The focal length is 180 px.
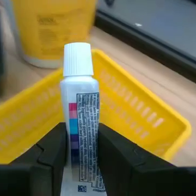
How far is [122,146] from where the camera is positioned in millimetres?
76

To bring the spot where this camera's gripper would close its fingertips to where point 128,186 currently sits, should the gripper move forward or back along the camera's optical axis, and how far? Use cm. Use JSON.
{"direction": "back", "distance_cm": 4.3}

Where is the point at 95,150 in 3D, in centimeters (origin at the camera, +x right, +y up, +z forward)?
(-0.2, -2.7, 9.5)

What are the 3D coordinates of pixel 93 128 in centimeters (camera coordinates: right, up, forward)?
(-0.3, -1.6, 9.4)

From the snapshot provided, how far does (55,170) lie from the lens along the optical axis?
0.195 ft

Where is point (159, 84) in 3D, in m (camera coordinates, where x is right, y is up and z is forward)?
(0.078, 0.017, 0.247)

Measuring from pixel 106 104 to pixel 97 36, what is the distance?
12.6 cm

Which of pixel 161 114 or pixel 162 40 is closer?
pixel 161 114

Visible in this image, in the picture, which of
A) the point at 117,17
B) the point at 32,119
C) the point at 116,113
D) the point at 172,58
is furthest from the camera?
the point at 117,17

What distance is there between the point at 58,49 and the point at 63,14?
1.77 inches

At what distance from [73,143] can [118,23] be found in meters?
0.233

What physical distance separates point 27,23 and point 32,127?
0.106m

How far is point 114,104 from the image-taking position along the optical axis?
19.6cm

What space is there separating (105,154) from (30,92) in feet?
0.288

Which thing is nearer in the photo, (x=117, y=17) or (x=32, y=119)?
(x=32, y=119)

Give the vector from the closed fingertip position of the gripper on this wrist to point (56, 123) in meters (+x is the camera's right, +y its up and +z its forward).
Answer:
(-0.037, -0.008, 0.081)

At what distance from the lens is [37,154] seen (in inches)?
2.42

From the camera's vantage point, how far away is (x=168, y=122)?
16.2 cm

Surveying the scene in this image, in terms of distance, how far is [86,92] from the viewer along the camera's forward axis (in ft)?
0.305

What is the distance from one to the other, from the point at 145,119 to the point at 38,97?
0.103 metres

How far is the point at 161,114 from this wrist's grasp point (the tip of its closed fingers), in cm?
8.3

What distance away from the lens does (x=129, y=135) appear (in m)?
0.197

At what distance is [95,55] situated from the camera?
7.10 inches

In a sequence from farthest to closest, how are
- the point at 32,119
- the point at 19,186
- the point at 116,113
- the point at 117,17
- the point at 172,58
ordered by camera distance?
the point at 117,17 → the point at 172,58 → the point at 116,113 → the point at 32,119 → the point at 19,186

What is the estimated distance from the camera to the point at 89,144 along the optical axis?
0.308 feet

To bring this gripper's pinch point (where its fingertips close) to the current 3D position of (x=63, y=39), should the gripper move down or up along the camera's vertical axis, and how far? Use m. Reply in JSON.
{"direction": "up", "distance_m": 0.085}

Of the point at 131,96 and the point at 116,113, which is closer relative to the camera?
the point at 131,96
